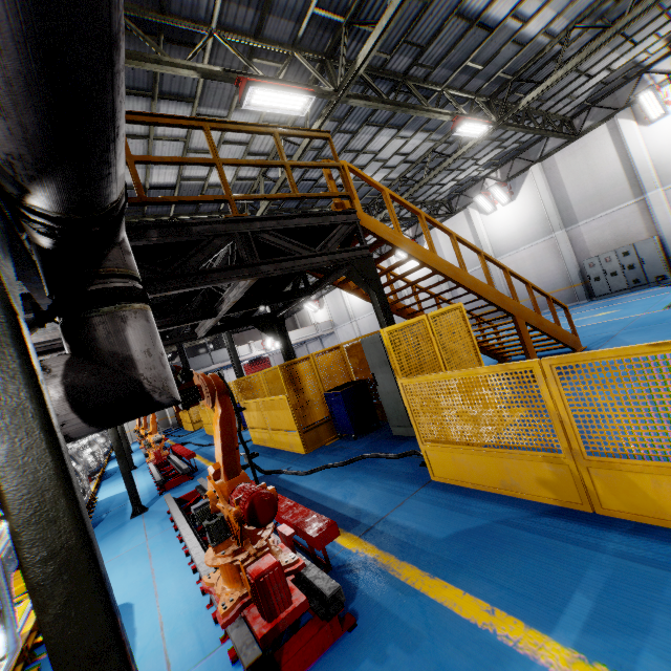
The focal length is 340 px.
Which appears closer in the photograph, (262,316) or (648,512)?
(648,512)

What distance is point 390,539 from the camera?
375cm

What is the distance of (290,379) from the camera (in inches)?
326

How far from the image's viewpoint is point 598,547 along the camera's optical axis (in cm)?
273

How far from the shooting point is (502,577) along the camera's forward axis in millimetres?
2760

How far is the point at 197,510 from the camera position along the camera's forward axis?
131 inches

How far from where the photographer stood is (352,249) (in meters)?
5.16

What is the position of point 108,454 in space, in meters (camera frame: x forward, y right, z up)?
(23.36, -15.80, -8.29)

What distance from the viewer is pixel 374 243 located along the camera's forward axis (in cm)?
610

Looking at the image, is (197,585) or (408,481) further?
(408,481)

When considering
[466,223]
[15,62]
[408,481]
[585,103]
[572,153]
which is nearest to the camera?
[15,62]

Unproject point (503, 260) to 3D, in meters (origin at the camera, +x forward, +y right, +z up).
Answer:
(21.22, 10.64, 4.74)

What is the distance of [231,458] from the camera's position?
3562 mm

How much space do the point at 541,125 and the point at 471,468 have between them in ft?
56.6

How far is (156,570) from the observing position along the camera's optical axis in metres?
4.89

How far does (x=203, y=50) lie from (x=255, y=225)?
5684 mm

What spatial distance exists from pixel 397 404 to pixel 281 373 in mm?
2938

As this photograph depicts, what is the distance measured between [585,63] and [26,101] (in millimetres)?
18247

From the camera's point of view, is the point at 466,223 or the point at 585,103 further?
the point at 466,223

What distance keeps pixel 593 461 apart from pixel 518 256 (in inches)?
806

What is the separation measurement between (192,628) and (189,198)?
4.65m

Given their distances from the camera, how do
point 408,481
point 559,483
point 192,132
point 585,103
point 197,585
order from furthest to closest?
1. point 585,103
2. point 192,132
3. point 408,481
4. point 197,585
5. point 559,483

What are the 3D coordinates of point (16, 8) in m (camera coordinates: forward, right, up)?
(0.78, -0.74, 0.76)
